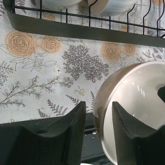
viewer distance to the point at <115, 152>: 14 centimeters.
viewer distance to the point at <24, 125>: 23 centimeters.
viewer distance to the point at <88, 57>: 26 centimeters.
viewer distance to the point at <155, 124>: 18 centimeters.
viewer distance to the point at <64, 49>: 24 centimeters.
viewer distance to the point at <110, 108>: 16 centimeters.
